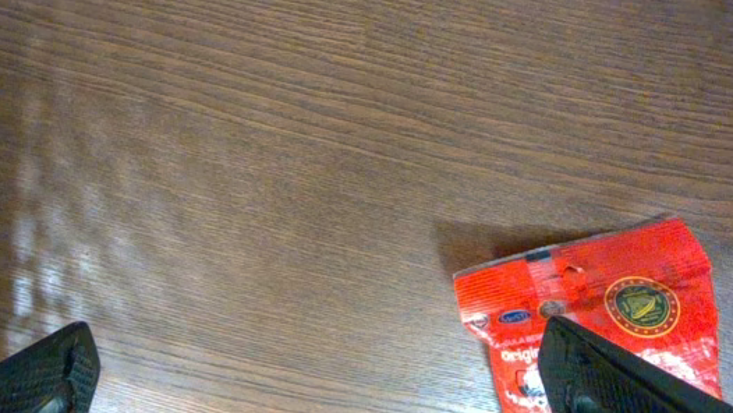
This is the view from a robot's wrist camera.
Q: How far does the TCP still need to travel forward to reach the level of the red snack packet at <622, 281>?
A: 97 millimeters.
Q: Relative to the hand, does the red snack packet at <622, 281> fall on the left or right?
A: Right.
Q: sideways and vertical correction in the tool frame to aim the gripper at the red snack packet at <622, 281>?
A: Right: 140 millimeters; down: 59 millimeters.
